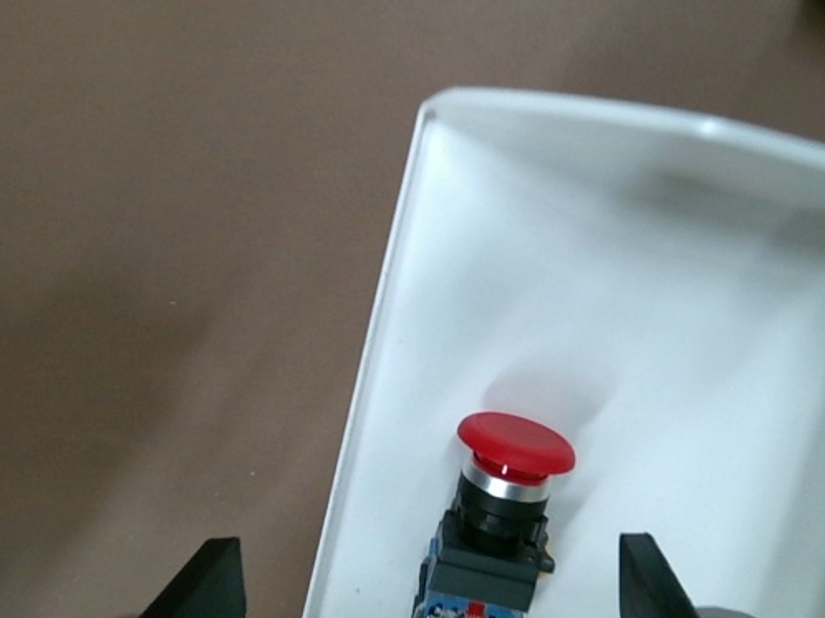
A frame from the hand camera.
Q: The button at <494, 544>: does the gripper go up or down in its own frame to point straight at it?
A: down
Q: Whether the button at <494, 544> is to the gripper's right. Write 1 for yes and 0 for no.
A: 1
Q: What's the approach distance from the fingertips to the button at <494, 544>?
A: 44 millimetres
